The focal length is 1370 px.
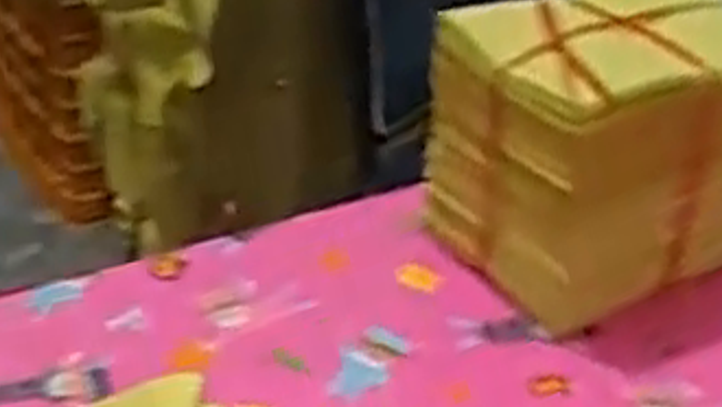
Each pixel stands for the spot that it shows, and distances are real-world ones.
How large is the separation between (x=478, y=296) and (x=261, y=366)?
4.84 inches

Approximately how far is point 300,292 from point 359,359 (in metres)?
0.06

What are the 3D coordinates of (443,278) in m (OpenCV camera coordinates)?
(0.043, 0.041, 0.750)

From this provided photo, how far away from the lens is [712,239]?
2.462 ft

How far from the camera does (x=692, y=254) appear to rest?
2.459 feet

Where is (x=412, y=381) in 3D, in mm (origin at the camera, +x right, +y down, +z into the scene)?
(25, 89, 695)

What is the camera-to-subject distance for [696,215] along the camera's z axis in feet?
2.42

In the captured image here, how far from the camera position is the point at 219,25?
1.50 metres

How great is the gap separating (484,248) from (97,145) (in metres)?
1.21

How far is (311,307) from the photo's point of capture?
0.73 m

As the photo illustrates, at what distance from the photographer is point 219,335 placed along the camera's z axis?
0.72 meters

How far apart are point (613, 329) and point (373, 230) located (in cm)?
14.0

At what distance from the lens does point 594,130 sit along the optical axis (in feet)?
2.16

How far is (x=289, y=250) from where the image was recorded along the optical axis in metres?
0.76

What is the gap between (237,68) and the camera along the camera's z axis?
1530 millimetres

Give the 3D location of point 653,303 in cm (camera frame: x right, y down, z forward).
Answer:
(15.3, 5.2, 74.7)

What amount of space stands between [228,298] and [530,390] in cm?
16.6
